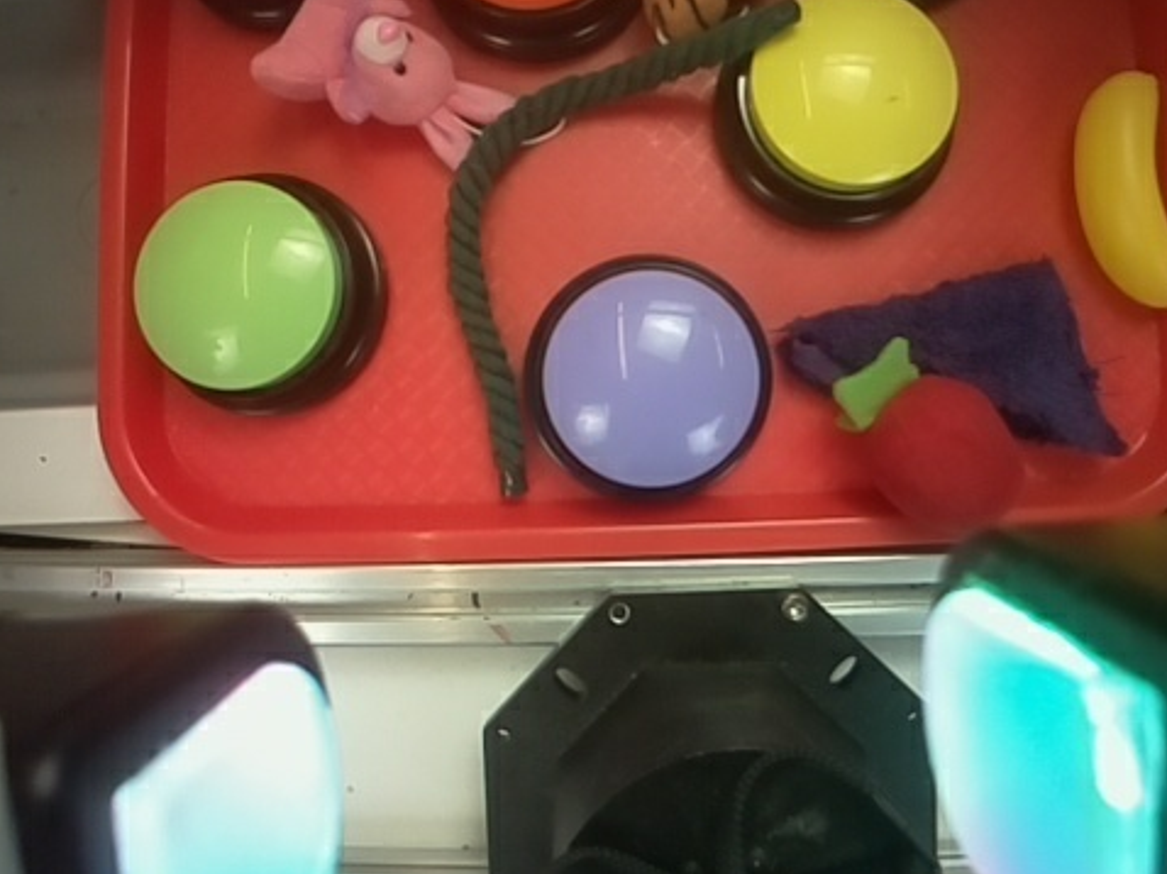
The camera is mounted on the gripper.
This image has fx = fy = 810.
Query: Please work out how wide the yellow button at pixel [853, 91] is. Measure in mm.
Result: 65
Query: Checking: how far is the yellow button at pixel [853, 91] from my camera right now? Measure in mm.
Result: 270
